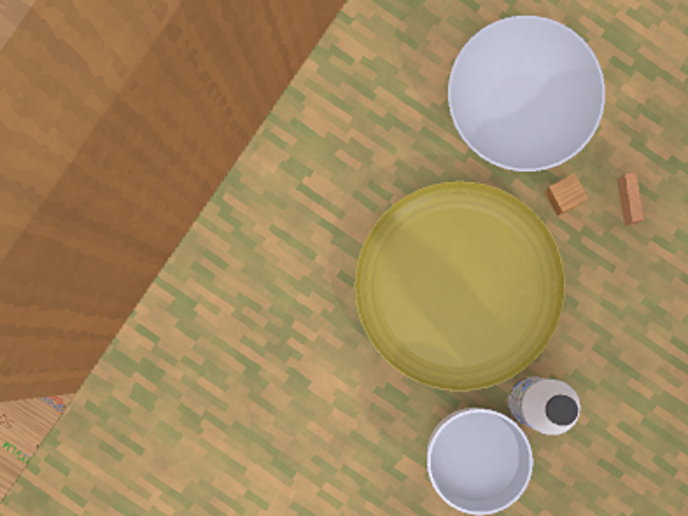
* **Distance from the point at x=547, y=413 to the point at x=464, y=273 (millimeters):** 240 millimetres
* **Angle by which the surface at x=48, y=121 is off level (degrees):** 90 deg
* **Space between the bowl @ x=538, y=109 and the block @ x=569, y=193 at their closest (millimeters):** 21 millimetres
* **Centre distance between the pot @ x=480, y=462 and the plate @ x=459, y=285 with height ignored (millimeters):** 197 millimetres
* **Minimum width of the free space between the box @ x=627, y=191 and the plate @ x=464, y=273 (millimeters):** 89 millimetres
